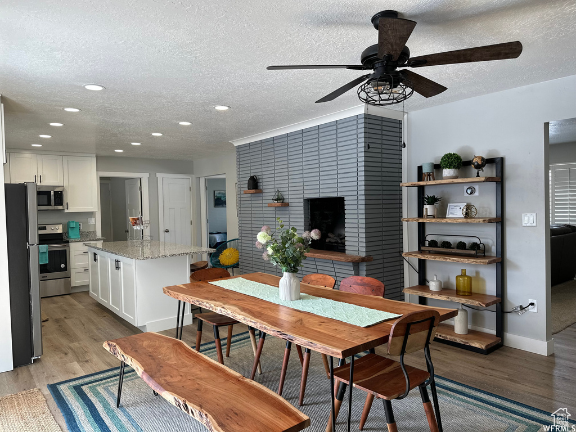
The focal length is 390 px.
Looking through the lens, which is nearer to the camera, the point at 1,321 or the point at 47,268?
the point at 1,321

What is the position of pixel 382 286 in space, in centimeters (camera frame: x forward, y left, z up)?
(266, -65, -49)

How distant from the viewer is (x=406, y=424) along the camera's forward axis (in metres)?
2.29

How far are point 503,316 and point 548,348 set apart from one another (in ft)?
1.30

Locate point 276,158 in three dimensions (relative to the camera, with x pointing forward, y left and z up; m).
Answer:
(5.10, 0.15, 0.76)

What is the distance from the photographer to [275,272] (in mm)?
5070

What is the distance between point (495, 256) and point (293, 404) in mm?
2284

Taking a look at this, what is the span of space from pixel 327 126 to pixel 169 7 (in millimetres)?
2663

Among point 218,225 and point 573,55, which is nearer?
point 573,55

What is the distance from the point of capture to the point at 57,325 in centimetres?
440

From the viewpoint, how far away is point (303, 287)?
288 cm

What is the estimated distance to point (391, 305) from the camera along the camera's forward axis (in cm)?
229

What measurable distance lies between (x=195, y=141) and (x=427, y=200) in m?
3.51

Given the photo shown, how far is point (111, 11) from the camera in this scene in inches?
74.3

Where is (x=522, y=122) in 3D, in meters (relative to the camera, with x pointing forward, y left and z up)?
(3.31, -2.01, 0.80)

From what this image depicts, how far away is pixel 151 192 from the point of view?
7.59m

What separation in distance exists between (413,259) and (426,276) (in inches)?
9.2

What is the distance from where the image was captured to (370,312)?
213cm

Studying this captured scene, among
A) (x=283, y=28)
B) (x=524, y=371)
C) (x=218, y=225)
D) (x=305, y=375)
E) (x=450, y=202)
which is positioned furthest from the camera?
(x=218, y=225)

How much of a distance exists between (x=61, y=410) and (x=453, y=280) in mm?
3453

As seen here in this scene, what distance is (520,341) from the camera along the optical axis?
339 centimetres

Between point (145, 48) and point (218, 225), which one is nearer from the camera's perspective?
point (145, 48)

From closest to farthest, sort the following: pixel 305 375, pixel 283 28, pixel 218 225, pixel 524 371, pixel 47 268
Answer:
pixel 283 28 < pixel 305 375 < pixel 524 371 < pixel 47 268 < pixel 218 225
